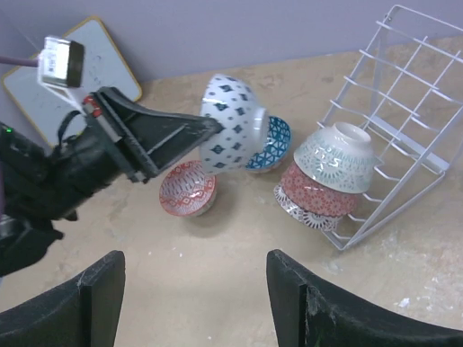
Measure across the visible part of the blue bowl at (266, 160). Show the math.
Real span ≈ 10.3 cm
Edge pixels: (260, 173), (285, 121)
Span in pixels = sqrt((285 - 260)^2 + (173 - 121)^2) = 58 px
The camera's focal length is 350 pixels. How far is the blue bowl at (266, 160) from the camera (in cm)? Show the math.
Distance = focal length * real span / span in pixels = 350 * 10.3 / 58 = 62.2 cm
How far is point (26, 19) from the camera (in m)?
0.87
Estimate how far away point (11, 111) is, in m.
0.90
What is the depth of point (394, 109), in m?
0.61
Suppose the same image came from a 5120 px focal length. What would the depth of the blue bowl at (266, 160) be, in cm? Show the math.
Distance = focal length * real span / span in pixels = 5120 * 10.3 / 58 = 909.2 cm
